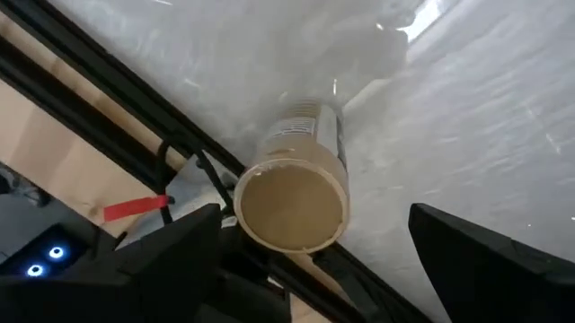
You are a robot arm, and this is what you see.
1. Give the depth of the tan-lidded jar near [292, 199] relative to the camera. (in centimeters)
14.5 centimeters, roughly.
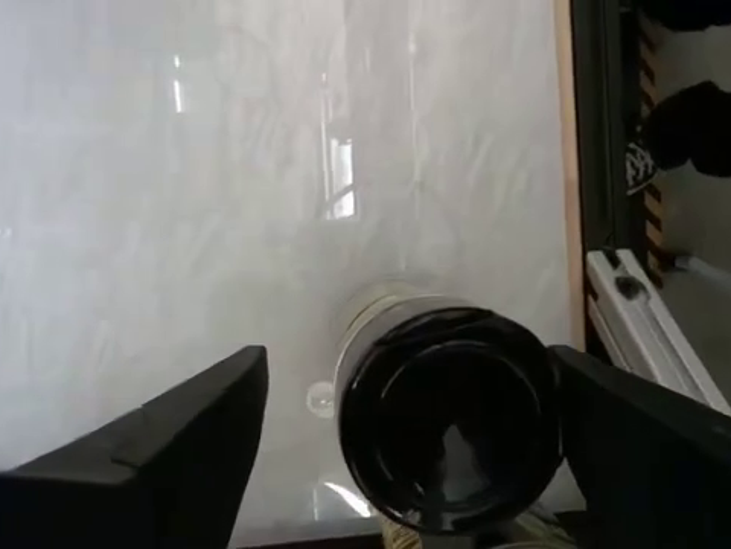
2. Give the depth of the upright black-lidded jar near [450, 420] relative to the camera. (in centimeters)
9.5 centimeters, roughly.
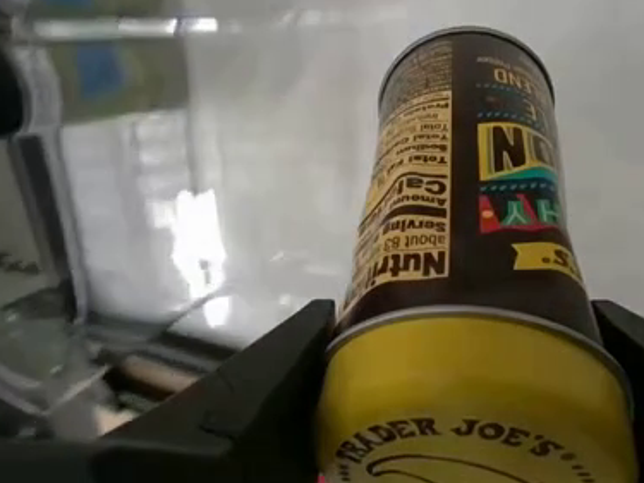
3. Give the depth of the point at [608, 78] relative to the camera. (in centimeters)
19.3 centimeters, roughly.
